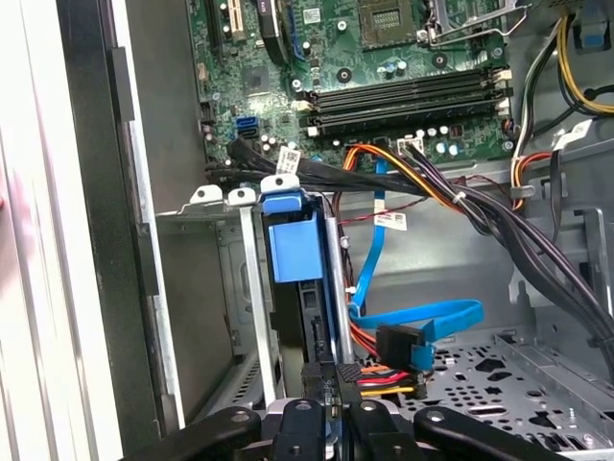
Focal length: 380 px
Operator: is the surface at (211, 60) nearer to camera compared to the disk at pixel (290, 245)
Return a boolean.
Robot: False
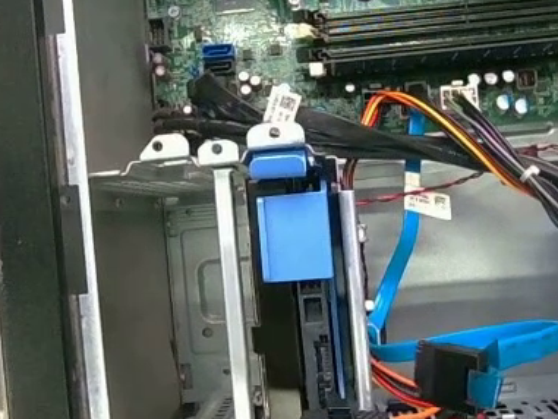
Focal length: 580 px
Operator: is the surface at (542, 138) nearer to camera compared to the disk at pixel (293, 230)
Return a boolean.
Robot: False
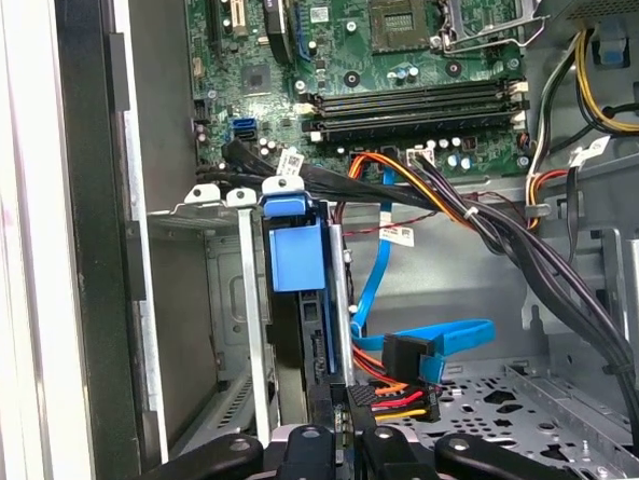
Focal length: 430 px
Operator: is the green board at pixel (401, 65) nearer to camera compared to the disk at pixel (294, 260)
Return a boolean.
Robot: False
